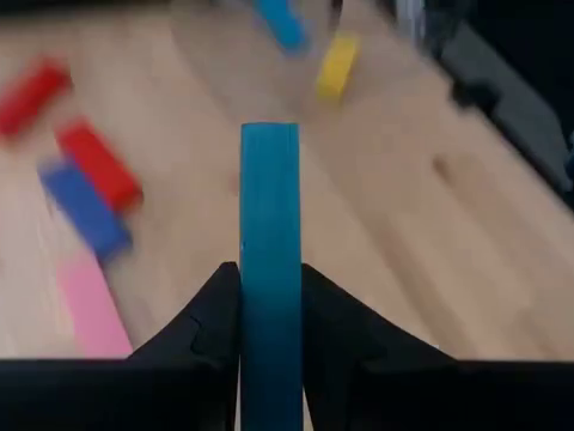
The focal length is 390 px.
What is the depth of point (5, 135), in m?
0.269
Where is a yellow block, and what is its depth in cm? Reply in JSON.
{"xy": [341, 55], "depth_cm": 35.1}
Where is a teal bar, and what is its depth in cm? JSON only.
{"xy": [269, 195], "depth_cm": 9.1}
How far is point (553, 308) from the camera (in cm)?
27.2
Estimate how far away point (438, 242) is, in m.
0.286
